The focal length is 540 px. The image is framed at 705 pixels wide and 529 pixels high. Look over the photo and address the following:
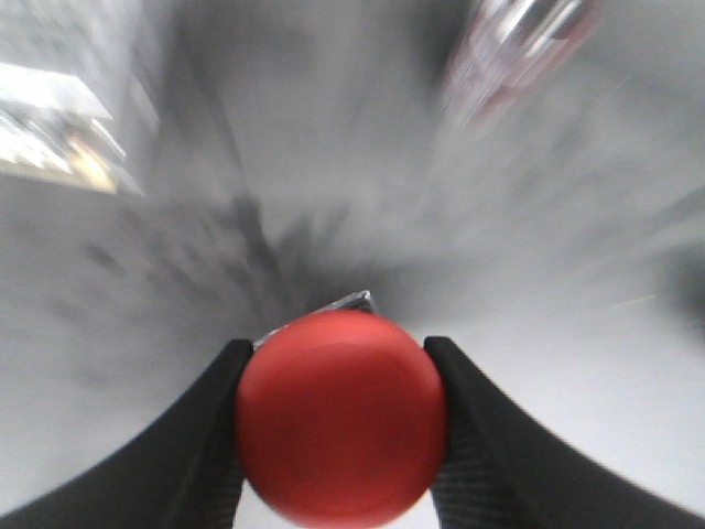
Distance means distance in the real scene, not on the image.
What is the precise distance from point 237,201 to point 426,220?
78 mm

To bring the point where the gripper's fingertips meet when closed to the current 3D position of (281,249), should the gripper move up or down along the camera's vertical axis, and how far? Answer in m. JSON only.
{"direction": "up", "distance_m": 0.027}

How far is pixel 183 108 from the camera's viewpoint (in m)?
0.225

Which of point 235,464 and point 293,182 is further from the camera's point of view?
point 293,182

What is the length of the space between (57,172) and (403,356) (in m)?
0.165

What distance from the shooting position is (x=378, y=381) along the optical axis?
9.3 centimetres

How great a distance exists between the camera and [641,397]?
0.220m

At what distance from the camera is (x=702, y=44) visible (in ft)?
0.799

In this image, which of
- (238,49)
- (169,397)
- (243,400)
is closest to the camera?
(243,400)

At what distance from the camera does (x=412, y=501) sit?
9.1 centimetres

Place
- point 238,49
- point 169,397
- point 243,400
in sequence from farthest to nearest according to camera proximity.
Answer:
point 238,49, point 169,397, point 243,400

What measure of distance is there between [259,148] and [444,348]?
14.1 cm

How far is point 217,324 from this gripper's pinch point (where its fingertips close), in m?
0.106

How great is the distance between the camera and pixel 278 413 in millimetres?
91

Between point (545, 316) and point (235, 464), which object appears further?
point (545, 316)

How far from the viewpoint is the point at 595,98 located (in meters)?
0.237

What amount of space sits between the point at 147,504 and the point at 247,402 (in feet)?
0.100

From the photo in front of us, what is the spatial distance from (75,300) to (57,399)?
0.037m

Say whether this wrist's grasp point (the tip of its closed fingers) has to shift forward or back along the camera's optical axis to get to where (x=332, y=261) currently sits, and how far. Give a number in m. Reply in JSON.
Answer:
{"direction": "forward", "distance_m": 0.100}

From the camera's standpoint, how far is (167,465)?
0.235 ft

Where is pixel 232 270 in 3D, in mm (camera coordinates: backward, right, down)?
(-218, -43, 12)

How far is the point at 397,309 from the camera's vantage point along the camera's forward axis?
220 mm

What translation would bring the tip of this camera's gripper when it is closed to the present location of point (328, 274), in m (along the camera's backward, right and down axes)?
(-0.099, -0.005, -0.016)

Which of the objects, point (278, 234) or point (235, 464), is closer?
point (235, 464)

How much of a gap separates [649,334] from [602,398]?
3.3 centimetres

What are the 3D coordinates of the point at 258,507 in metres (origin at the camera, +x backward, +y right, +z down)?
(-0.209, -0.031, 0.101)

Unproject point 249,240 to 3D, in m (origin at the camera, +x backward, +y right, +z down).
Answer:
(-0.220, -0.037, 0.000)
